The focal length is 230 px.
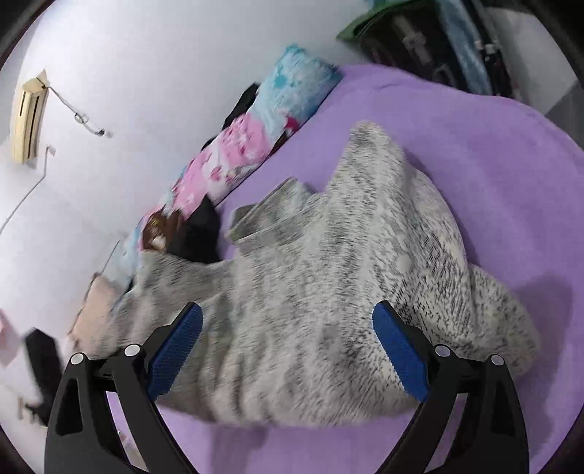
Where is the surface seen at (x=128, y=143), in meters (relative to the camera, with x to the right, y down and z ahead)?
(-1.019, -0.652, 1.062)

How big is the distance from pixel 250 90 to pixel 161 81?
52.2 cm

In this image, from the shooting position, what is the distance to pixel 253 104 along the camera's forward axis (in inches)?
31.45

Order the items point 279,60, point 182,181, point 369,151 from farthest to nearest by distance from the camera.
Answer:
point 182,181 → point 279,60 → point 369,151

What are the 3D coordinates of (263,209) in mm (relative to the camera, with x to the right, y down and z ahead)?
(-42, -63, 387)

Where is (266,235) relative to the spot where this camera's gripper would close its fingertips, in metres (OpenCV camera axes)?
(-0.033, -0.051, 0.215)

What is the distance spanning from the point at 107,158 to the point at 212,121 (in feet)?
2.76

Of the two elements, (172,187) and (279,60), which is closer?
(279,60)

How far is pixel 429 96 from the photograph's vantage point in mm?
269

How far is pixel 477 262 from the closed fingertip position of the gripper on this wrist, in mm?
152

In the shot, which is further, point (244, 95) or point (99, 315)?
point (99, 315)

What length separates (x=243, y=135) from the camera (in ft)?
2.58

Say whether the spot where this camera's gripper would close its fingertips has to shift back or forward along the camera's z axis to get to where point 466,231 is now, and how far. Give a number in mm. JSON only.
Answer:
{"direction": "forward", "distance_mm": 22}

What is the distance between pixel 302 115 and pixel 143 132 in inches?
40.32

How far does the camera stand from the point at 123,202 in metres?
1.37

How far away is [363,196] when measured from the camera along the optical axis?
0.20 m

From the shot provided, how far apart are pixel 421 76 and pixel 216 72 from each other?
0.94 metres

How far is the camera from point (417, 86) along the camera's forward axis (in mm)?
305

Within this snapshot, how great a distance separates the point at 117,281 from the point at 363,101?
1.99m

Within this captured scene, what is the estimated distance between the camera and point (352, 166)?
0.744 feet

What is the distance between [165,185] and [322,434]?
1.54 metres

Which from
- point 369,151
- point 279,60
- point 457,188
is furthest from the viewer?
point 279,60

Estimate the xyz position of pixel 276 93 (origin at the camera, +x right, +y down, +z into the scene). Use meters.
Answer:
(-0.038, -0.529, 0.653)

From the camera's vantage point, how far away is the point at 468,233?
148mm

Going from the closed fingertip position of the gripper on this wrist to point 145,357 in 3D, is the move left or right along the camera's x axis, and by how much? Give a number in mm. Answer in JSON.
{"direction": "left", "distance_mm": 54}

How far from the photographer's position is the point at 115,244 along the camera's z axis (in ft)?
5.25

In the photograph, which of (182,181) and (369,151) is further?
(182,181)
